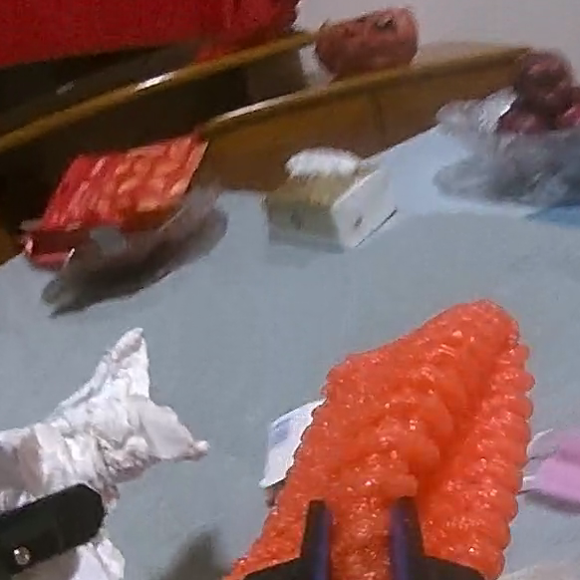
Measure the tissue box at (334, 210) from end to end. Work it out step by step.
Real size ≈ 13.8 cm
Opposite edges: (267, 221), (392, 202)
Apparent size = sqrt((392 - 267)^2 + (221 - 202)^2) = 126 px
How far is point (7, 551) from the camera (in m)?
0.137
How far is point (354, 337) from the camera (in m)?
0.459
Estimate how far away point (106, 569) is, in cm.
17.6
